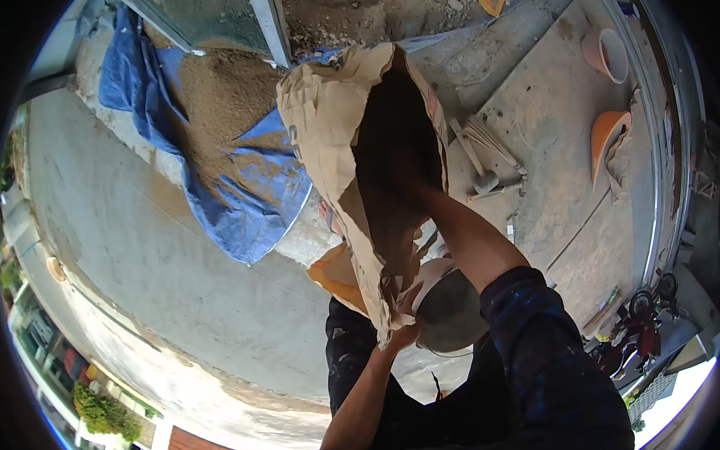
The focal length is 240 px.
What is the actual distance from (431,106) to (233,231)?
79.3cm

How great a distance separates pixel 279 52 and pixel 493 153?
2.412 feet

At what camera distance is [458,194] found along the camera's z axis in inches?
31.74

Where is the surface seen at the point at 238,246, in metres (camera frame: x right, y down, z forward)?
(-0.458, 0.077, 0.828)

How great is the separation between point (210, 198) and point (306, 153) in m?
0.77

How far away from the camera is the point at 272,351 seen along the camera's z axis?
1328 mm

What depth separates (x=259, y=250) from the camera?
0.86m

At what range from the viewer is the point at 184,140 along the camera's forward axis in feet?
2.11

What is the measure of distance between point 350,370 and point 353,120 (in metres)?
0.43

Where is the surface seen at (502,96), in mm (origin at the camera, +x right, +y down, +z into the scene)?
(473, -434, 624)

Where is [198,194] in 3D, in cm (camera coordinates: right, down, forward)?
(-56.6, -11.0, 70.9)

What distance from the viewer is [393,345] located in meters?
0.41

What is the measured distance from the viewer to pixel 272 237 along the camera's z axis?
32.12 inches

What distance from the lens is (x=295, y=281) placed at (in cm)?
99.4

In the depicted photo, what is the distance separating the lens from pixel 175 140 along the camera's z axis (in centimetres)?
66.2

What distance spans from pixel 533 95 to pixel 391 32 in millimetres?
538

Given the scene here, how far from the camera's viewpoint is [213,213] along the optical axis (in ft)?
2.45
